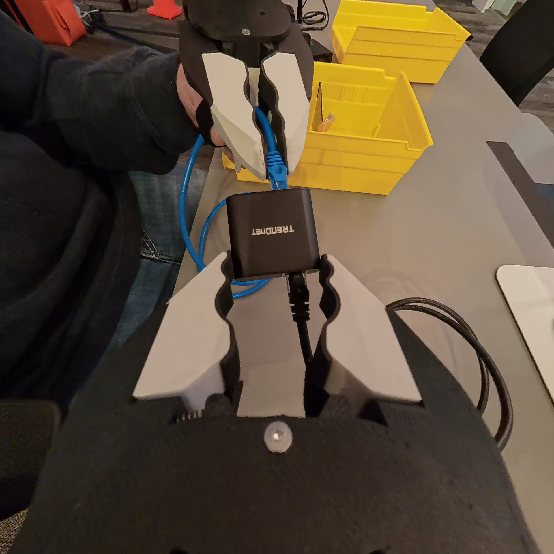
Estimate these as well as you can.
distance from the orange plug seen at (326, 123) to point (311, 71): 7.3in.
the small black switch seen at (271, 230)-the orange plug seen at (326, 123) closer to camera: The small black switch.
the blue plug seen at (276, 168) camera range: 5.8in.
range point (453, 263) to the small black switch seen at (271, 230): 13.4in.
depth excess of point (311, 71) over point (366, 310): 3.0in.
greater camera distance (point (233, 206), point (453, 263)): Point (453, 263).
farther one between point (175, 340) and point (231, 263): Point (231, 263).
